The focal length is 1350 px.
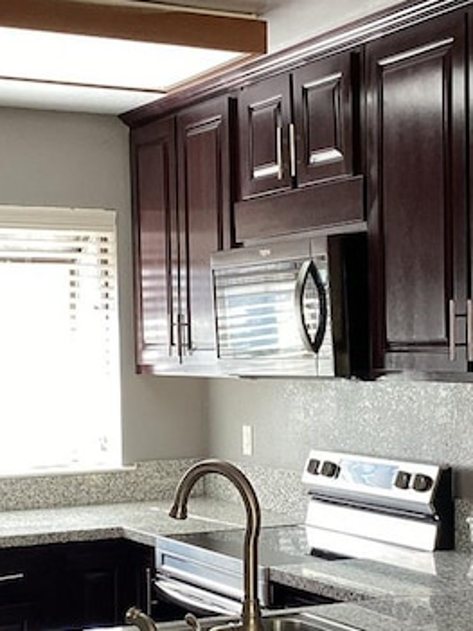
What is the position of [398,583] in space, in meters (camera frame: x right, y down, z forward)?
(0.39, 0.65, 3.25)

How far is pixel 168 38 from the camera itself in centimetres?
315

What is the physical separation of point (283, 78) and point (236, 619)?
5.80 ft

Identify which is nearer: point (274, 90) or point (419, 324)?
point (419, 324)

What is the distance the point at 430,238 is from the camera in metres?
3.25

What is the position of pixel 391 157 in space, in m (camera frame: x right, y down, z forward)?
(0.38, -0.39, 3.40)

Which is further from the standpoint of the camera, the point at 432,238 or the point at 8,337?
the point at 8,337

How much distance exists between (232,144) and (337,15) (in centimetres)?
78

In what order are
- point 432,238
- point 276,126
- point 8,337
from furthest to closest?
point 8,337
point 276,126
point 432,238

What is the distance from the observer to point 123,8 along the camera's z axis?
123 inches

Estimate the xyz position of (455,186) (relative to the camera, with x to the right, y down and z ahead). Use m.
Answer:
(0.51, -0.30, 3.16)

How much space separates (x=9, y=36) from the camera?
3072 mm

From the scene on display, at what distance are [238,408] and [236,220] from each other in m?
0.97

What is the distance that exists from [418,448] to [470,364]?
0.79 m

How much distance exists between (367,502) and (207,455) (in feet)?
3.78

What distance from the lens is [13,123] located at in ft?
15.4

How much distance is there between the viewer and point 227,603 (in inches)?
142

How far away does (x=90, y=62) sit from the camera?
10.8ft

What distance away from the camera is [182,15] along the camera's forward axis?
319 cm

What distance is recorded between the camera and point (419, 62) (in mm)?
3296

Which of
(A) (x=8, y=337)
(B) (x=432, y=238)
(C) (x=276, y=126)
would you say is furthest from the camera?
(A) (x=8, y=337)

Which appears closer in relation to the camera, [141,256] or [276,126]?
[276,126]

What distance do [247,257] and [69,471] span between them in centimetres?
127
